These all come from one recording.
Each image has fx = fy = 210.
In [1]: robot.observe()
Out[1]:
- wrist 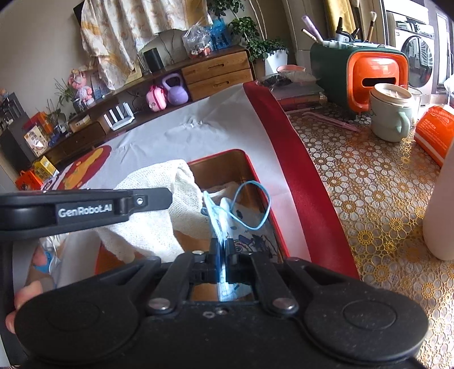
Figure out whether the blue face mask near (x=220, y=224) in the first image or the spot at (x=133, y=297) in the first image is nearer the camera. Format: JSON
{"result": "spot at (x=133, y=297) in the first image"}

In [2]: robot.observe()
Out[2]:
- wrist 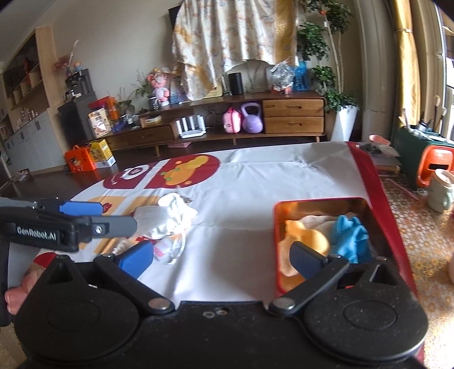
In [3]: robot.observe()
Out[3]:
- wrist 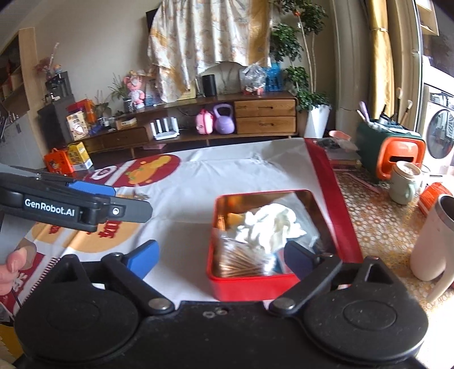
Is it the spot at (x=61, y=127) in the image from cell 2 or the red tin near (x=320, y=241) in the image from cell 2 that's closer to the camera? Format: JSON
{"result": "red tin near (x=320, y=241) in the image from cell 2"}

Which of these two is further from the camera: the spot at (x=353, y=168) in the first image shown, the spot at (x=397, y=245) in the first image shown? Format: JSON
{"result": "spot at (x=353, y=168) in the first image shown"}

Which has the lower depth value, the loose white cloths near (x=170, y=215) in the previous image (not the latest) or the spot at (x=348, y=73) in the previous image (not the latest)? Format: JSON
{"result": "loose white cloths near (x=170, y=215) in the previous image (not the latest)"}

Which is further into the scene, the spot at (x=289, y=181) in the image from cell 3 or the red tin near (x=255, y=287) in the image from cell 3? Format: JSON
{"result": "spot at (x=289, y=181) in the image from cell 3"}

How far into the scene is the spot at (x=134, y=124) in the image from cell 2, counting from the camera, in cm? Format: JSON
{"result_cm": 194.7}

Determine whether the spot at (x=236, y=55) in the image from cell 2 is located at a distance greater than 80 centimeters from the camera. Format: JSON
{"result": true}

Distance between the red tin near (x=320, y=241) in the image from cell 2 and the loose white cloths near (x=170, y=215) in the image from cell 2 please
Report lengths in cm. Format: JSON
{"result_cm": 26.9}

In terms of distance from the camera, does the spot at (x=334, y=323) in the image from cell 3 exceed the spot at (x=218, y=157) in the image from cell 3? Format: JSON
{"result": false}

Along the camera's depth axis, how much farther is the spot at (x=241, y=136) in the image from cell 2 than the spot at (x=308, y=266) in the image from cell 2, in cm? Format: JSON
{"result_cm": 158.9}

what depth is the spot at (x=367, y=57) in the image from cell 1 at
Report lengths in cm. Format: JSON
{"result_cm": 23.1}

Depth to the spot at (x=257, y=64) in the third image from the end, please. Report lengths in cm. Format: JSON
{"result_cm": 129.8}

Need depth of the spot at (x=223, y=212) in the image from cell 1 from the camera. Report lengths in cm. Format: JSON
{"result_cm": 15.7}

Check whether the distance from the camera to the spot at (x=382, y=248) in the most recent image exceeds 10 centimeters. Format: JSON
{"result": true}

